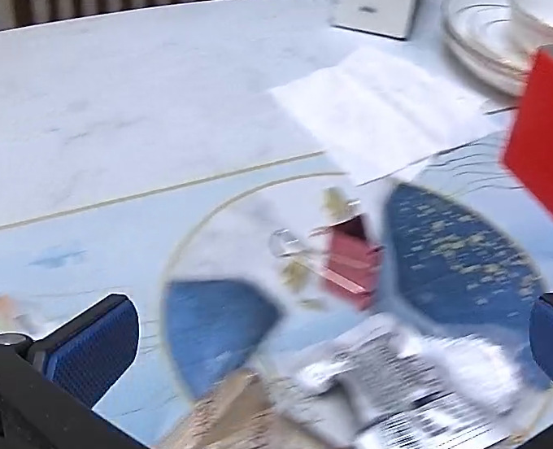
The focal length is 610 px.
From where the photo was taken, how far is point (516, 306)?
1.216ft

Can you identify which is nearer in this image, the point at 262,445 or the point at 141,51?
the point at 262,445

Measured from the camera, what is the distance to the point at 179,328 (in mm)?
349

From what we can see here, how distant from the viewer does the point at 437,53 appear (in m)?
0.61

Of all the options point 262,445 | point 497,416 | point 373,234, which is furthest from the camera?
point 373,234

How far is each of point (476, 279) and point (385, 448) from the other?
0.513ft

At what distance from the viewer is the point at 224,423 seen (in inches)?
10.76

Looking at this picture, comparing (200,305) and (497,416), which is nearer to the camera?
(497,416)

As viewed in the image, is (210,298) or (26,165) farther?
(26,165)

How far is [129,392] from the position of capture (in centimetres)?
31.5

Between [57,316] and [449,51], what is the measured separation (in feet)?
1.58

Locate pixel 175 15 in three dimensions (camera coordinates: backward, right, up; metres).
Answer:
(-0.637, -0.115, 0.227)

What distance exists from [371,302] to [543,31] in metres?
0.32

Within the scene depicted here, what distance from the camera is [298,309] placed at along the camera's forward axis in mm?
364

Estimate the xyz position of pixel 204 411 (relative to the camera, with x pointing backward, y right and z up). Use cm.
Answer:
(-29.0, -3.6, -9.2)

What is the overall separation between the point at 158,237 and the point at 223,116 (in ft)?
0.48

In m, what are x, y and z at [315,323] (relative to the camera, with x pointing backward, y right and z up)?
(-0.358, 0.022, -0.059)

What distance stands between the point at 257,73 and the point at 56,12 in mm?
841

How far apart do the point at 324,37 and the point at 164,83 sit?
18.7cm

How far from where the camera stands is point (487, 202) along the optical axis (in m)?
0.45

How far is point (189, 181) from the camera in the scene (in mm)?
443

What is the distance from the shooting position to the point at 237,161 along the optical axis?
18.25 inches

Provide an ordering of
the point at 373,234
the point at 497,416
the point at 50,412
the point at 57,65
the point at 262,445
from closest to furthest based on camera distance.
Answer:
the point at 50,412
the point at 262,445
the point at 497,416
the point at 373,234
the point at 57,65
